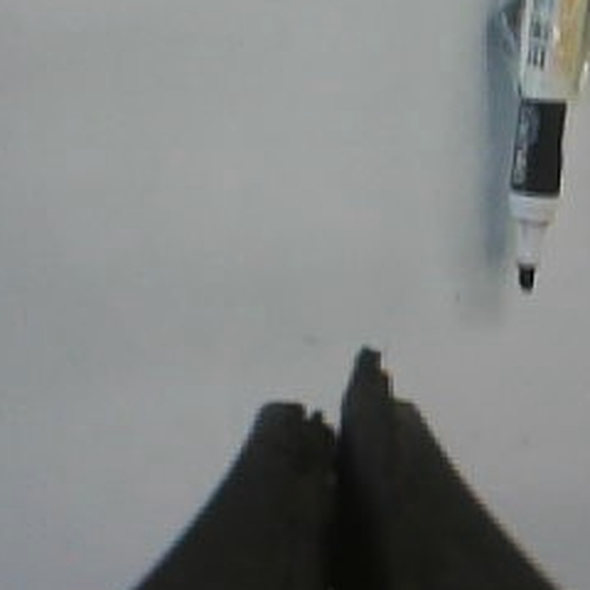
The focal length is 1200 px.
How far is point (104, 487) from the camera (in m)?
0.388
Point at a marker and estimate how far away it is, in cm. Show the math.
Position in the image: (551, 60)
Edge pixels: (520, 48), (587, 53)
Size in the image = √((587 − 520)² + (53 − 48)²) = 67 px
Actual size ≈ 1.9 cm
Depth = focal length × actual size / size in the image = 1200 × 1.9 / 67 = 34.0 cm
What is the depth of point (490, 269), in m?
0.378
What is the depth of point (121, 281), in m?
0.374
